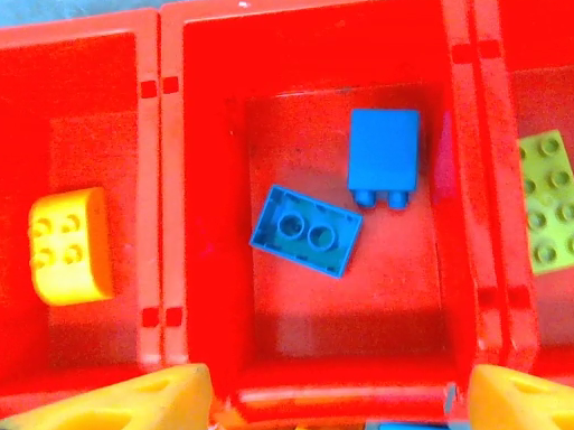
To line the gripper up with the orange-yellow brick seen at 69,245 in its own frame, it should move 5.6 in left and 1.5 in down.
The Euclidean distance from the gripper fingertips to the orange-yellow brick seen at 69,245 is 7.8 in.
